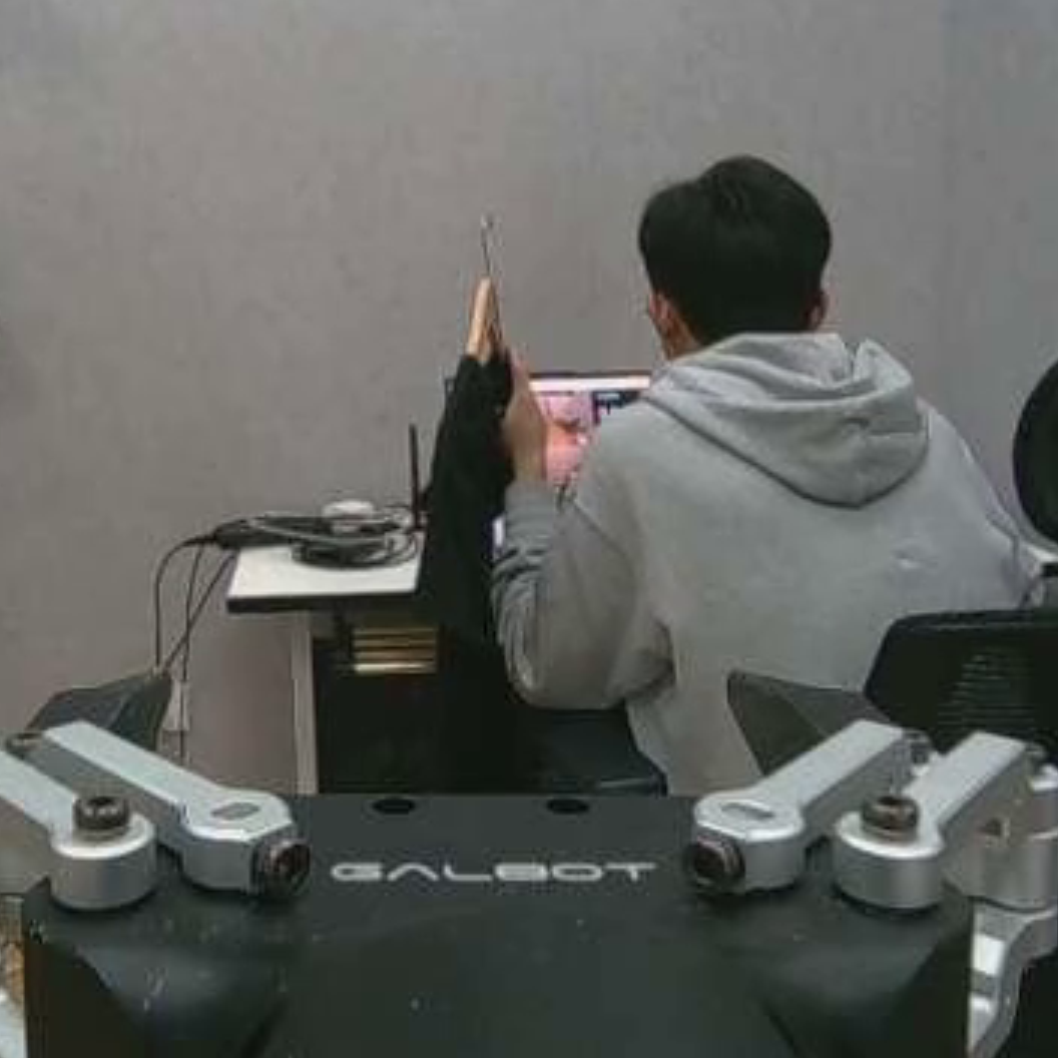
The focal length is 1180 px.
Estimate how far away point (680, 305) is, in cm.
122.1
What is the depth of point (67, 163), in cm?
202.5
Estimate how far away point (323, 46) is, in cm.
202.1
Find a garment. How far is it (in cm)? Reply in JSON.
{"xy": [779, 503], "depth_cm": 105.5}
